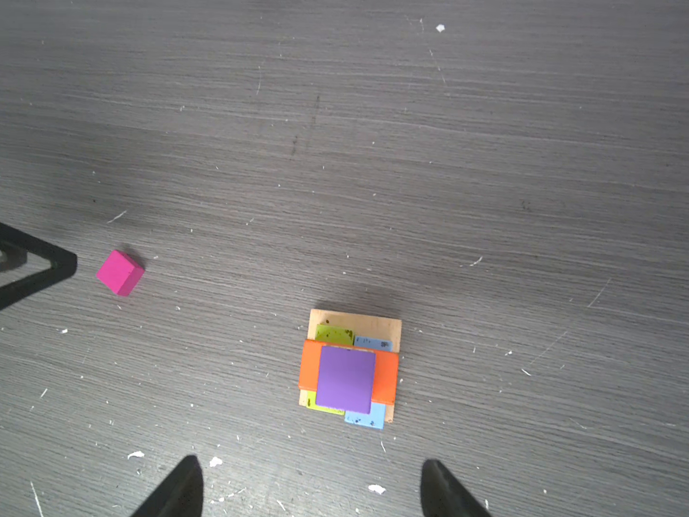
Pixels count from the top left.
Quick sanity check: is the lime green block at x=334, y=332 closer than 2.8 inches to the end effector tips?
no

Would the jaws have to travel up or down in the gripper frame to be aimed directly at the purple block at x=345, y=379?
down

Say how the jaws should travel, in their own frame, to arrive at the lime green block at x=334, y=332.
right 0.7 inches, then down 2.1 inches, then forward 5.8 inches

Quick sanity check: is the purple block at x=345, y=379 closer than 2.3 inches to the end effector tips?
no

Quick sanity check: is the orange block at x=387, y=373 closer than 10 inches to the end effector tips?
yes

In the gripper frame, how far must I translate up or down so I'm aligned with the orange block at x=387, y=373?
down 1.7 inches

